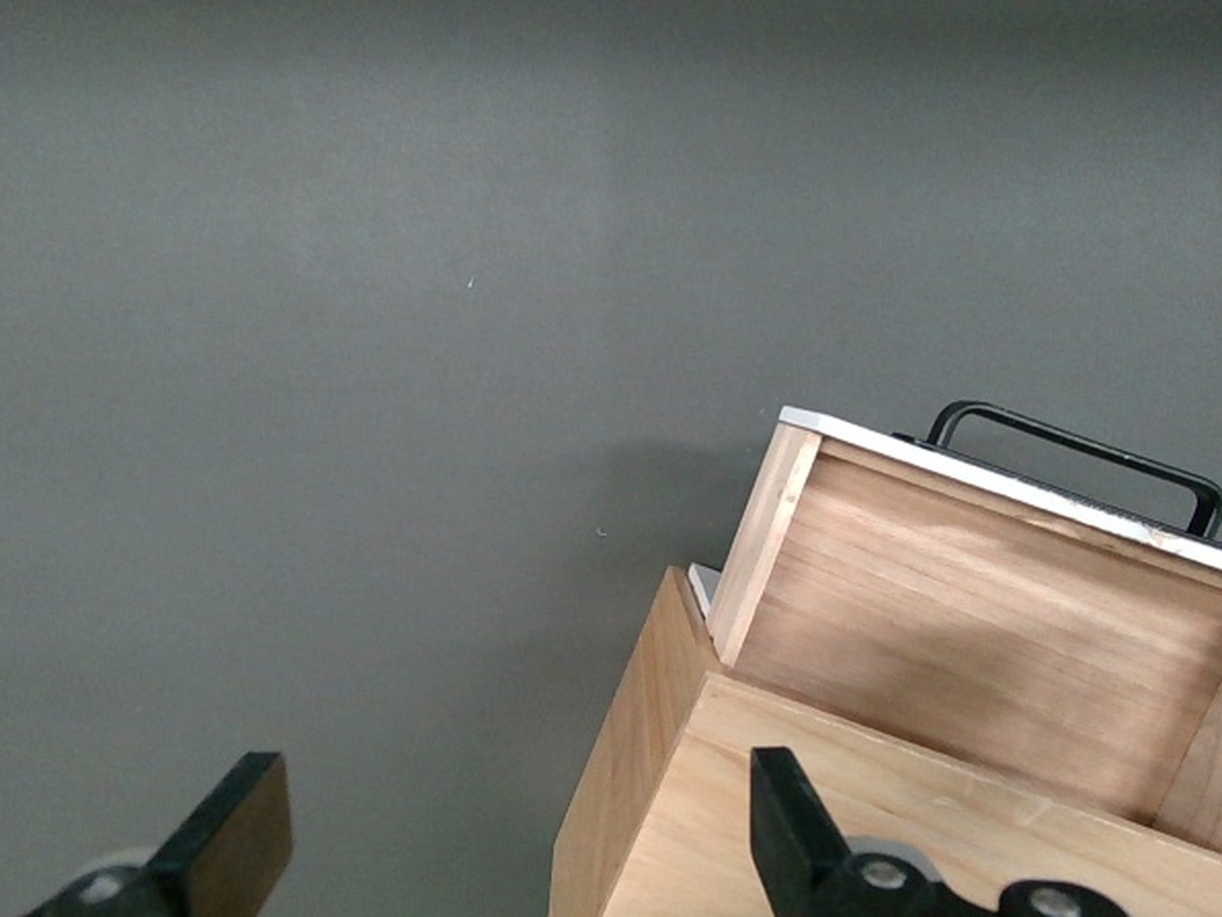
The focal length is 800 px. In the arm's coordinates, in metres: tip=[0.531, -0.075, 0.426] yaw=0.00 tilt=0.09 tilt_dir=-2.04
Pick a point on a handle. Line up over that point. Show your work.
Handle: at (942, 431)
Where the gripper would land: (582, 486)
Gap right in the picture ~ 0.199 m
Gap up in the picture ~ 0.050 m
Picture right, in the arm's axes = (cos(yaw), sin(yaw)) = (cos(0.00), sin(0.00)) = (1.000, 0.000)
Picture up, in the arm's axes = (-sin(yaw), cos(yaw)) = (0.000, 1.000)
Move = gap right * picture right + gap up * picture up = 0.199 * (1.000, 0.000) + 0.050 * (0.000, 1.000) = (0.199, 0.050) m
Goal = tip + move = (0.531, -0.075) + (0.199, 0.050) = (0.730, -0.025) m
Length of the move = sqrt(0.199**2 + 0.050**2) = 0.205 m
Already lined up (within 0.02 m)? 0.205 >= 0.02, so no
